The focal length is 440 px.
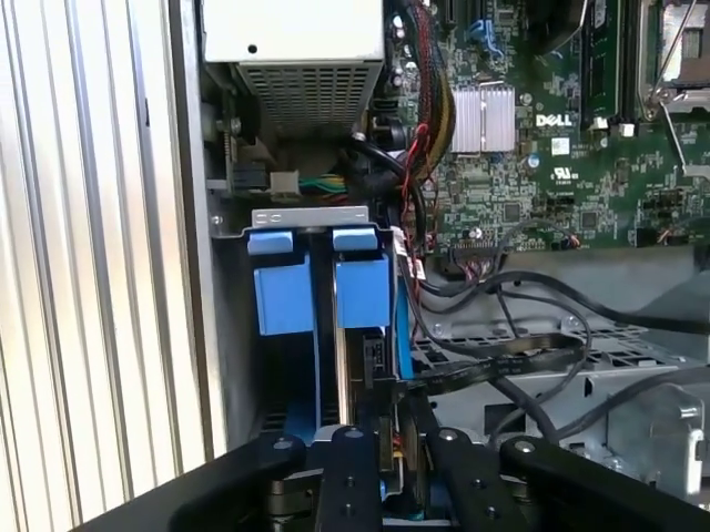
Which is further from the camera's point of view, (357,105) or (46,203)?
(46,203)

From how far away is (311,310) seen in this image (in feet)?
0.562

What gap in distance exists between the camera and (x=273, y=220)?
167mm

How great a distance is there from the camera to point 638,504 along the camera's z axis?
0.252 feet

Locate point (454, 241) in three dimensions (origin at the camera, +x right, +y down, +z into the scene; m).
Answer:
(0.071, -0.022, 0.313)

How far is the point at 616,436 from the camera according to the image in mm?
242

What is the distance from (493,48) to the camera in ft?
0.954

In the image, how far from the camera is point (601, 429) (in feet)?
0.815

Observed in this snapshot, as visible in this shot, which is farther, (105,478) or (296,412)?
(105,478)

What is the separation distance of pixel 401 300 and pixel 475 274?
0.325ft

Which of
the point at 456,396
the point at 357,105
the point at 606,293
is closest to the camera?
the point at 357,105

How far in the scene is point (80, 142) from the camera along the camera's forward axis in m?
0.295

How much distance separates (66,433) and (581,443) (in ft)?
1.126

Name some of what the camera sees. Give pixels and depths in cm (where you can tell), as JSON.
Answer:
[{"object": "bright blue plastic carrier", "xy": [323, 290], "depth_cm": 18.4}, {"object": "loose black cables", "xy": [526, 364]}]

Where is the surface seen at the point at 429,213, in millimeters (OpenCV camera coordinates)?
(53, -41, 308)

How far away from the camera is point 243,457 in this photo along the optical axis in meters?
0.098

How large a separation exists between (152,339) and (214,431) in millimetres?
177

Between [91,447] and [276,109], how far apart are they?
276 millimetres
